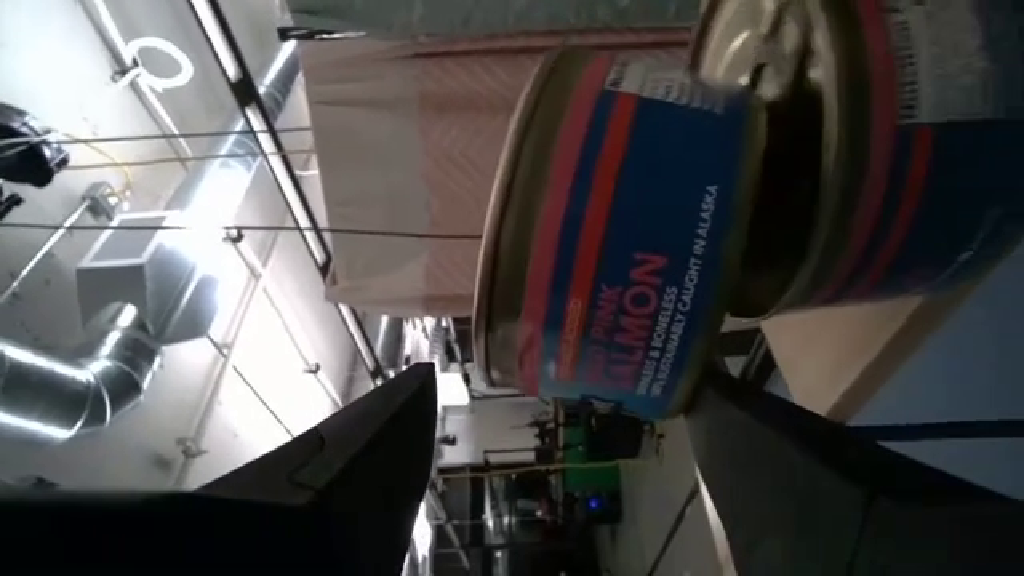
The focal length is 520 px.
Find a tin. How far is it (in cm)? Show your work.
Location: (631, 167)
Edge pixels: (491, 204), (738, 259)
Apparent span = sqrt((738 - 491)^2 + (259 - 204)^2) = 253 px
Real span ≈ 4.2 cm
Depth = focal length * real span / apparent span = 520 * 4.2 / 253 = 8.6 cm
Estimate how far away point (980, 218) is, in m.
0.098
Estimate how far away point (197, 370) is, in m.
2.925
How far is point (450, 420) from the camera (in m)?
5.047
